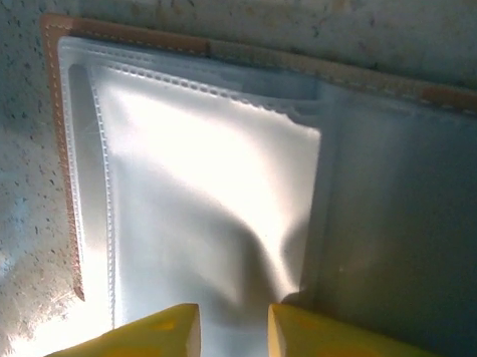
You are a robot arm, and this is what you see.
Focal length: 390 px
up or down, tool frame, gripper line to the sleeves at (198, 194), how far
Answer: Should be 2.7 centimeters up.
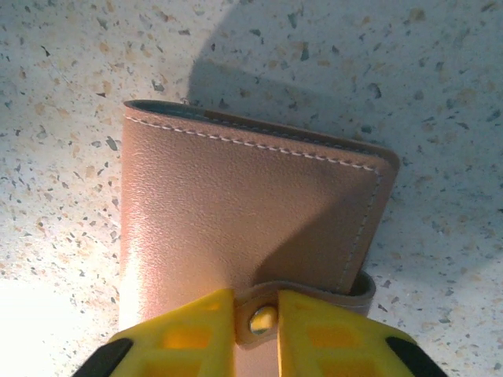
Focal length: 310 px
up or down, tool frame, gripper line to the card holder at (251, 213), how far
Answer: Should be 3.1 centimeters up.
